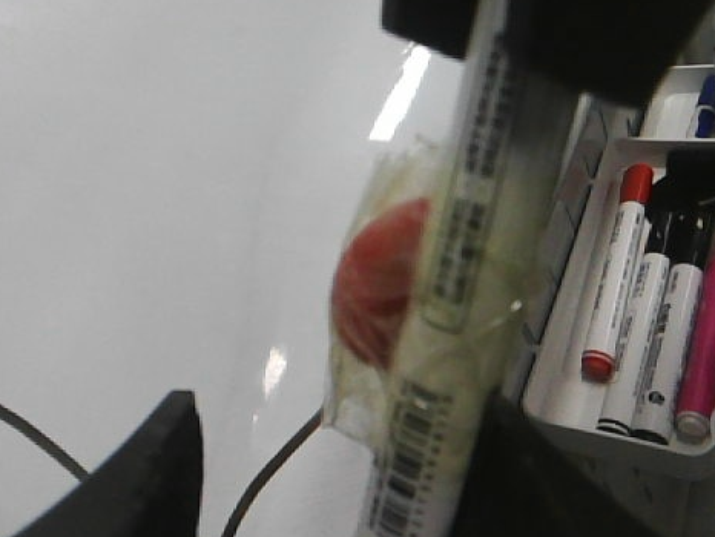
Measured from the camera, the point at column 430, row 510 is 10.9 centimeters away.
Measured point to point, the point at column 181, row 404 and the point at column 13, row 6 are 18.2 centimeters apart.
In camera coordinates, the point at column 258, row 201 has a depth of 23.5 centimeters.
The point at column 436, row 100 lies at roughly 27.4 centimeters from the camera.
Checking the point at column 40, row 479 against the point at column 181, row 404, the one with less depth is the point at column 181, row 404.
